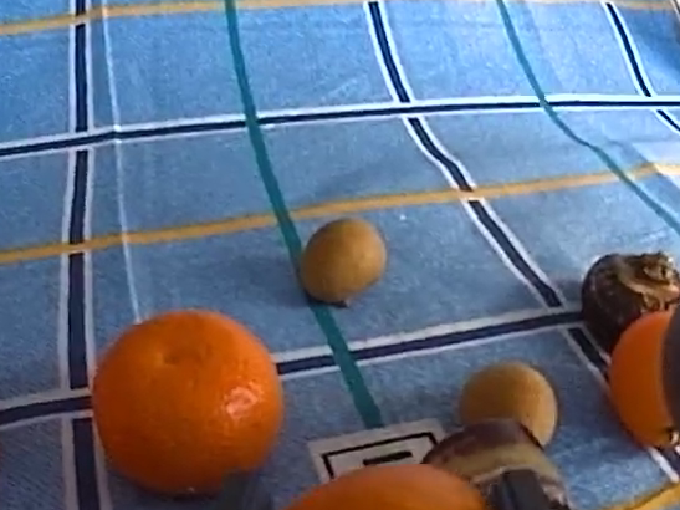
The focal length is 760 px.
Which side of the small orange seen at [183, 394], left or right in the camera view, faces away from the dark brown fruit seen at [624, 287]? left
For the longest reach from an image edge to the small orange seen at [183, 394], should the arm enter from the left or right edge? right
